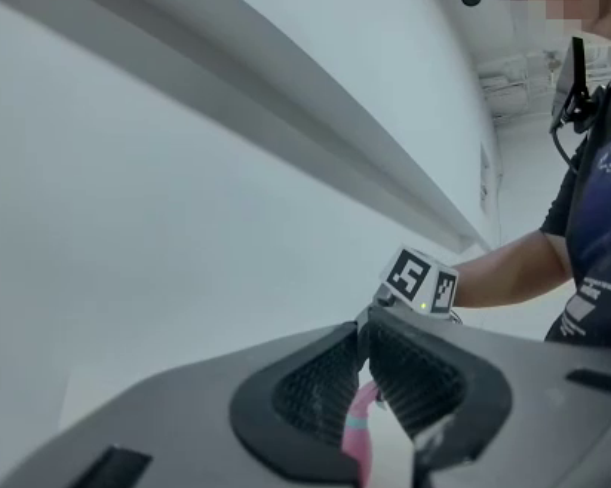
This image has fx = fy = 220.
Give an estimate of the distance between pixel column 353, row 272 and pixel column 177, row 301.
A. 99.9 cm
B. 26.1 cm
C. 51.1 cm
C. 51.1 cm
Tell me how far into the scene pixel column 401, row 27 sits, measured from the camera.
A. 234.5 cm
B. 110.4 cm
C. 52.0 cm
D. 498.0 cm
C. 52.0 cm
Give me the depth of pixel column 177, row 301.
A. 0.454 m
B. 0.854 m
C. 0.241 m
A. 0.454 m
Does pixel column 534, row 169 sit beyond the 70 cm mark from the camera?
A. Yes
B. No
A. Yes
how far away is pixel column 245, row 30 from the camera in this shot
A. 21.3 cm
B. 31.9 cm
B. 31.9 cm
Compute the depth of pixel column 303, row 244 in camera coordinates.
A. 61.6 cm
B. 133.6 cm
A. 61.6 cm
